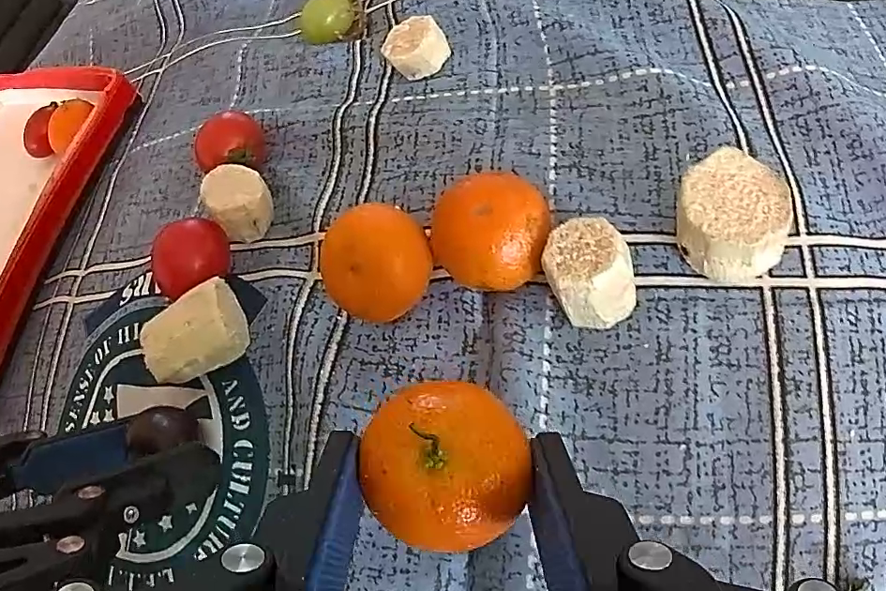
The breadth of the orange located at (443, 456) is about 3.4 cm.
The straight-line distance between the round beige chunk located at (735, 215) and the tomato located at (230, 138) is 18.8 cm.
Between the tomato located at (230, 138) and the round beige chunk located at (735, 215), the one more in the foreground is the round beige chunk.
